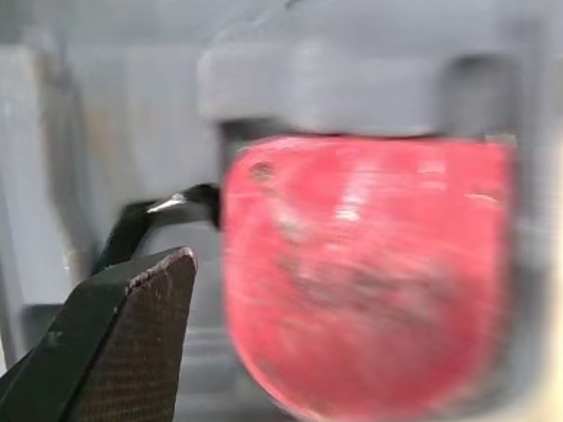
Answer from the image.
camera range to the tape measure at (365, 277): 10.8 cm
camera-to-point (262, 345) distance: 10.9 cm
point (362, 13) camera depth: 11.5 cm
point (550, 138) depth estimate: 11.2 cm
